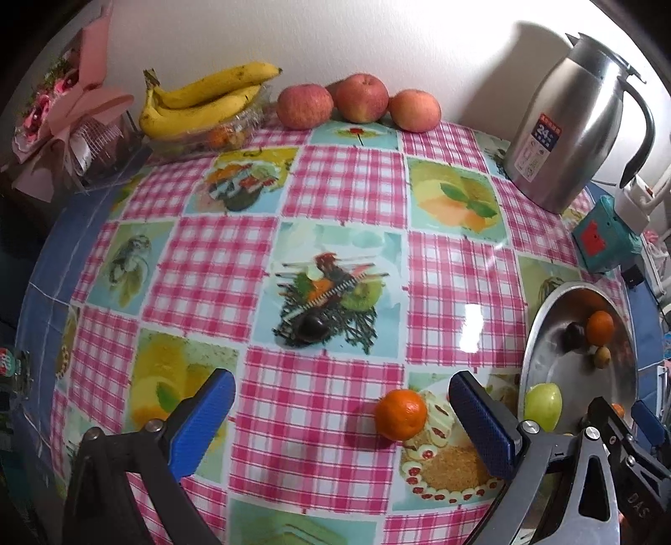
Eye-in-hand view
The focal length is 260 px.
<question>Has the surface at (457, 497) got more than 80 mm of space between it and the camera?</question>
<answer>yes</answer>
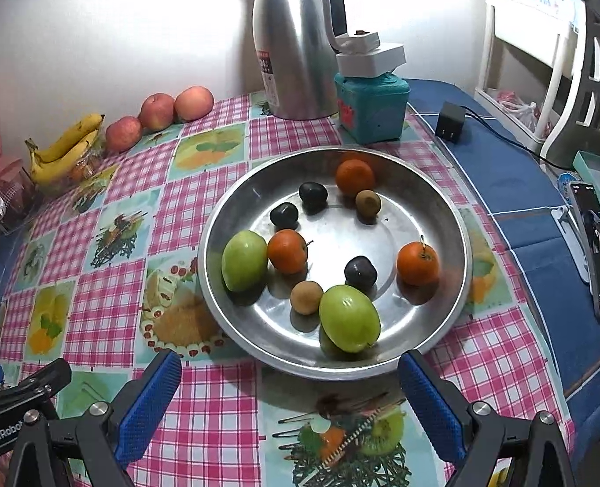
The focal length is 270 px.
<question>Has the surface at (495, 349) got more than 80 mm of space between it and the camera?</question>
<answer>yes</answer>
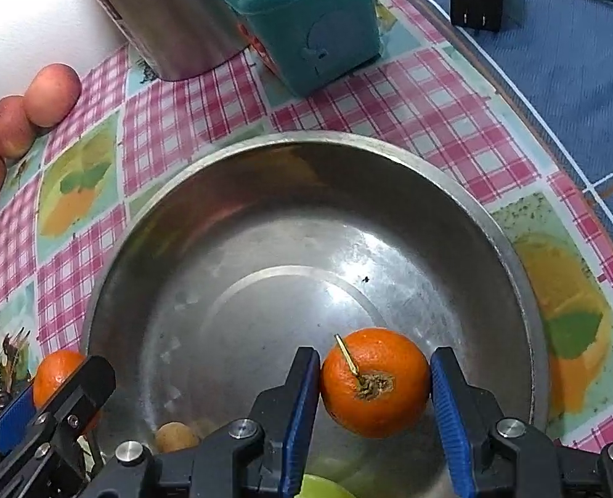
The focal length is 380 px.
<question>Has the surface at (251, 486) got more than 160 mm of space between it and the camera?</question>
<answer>no</answer>
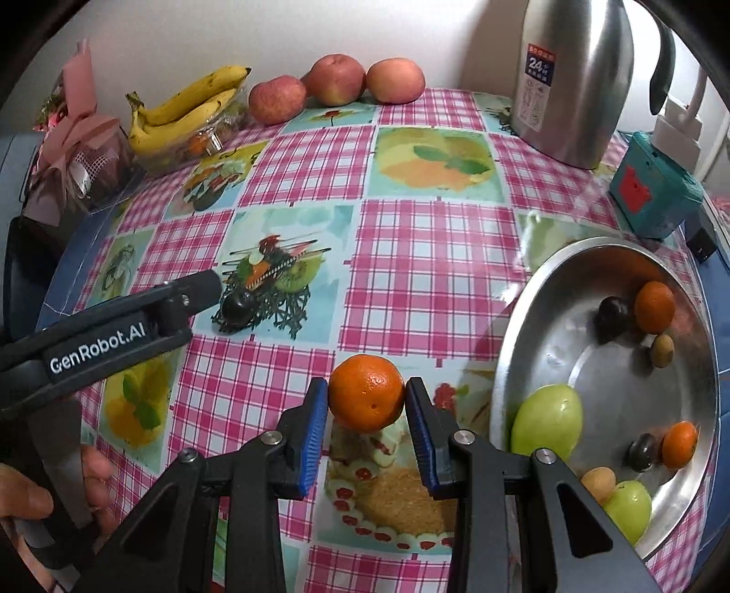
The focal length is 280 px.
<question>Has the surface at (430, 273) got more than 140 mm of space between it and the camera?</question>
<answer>yes</answer>
